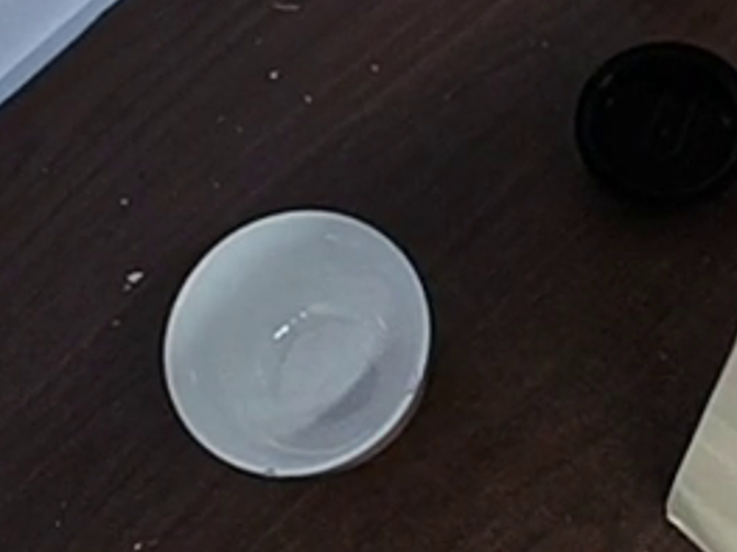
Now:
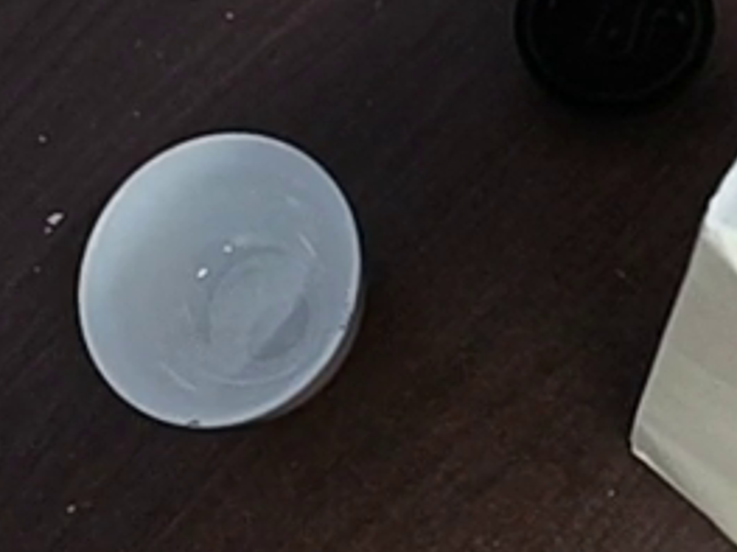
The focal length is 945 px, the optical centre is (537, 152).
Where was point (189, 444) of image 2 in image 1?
[257, 491]
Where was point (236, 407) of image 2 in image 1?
[306, 460]
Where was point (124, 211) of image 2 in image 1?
[210, 276]
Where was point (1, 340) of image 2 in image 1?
[77, 386]
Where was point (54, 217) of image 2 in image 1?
[134, 275]
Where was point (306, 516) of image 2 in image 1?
out of view
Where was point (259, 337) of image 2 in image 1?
[327, 398]
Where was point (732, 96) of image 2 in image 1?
out of view
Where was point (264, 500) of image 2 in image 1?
[324, 547]
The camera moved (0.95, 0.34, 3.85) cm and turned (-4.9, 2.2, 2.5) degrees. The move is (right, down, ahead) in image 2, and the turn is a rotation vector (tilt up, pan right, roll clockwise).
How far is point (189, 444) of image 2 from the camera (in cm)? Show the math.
In image 1: (257, 491)
Lens distortion: too large to triangulate
Estimated depth ≈ 37.5 cm
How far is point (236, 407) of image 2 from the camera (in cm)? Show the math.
In image 1: (306, 460)
Lens distortion: too large to triangulate
Estimated depth ≈ 32.5 cm
